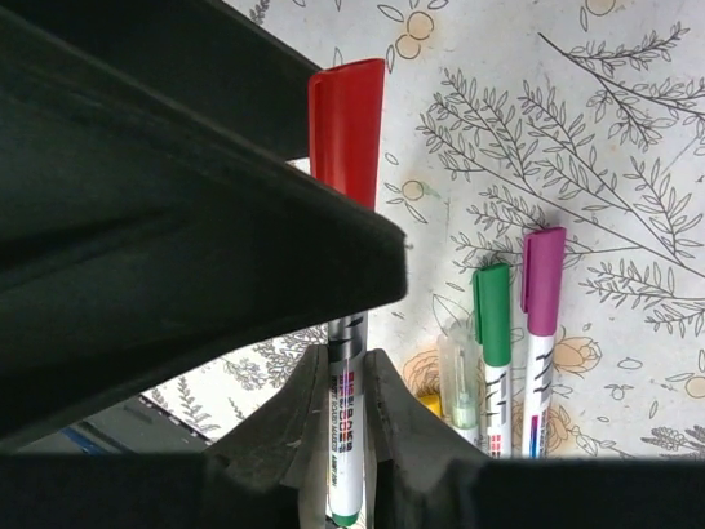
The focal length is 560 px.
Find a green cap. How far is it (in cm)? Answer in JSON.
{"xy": [492, 278], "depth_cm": 21.0}
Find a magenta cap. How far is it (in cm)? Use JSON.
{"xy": [545, 243], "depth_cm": 19.9}
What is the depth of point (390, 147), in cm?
21.4
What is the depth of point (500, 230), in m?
0.212
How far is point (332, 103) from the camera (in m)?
0.104
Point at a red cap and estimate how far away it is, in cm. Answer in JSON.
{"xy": [347, 87], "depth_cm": 10.3}
